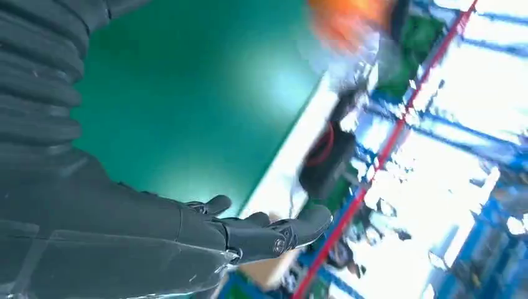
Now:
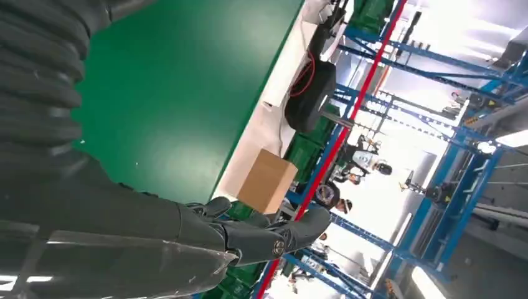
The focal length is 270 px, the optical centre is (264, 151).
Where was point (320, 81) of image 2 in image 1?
[339, 148]
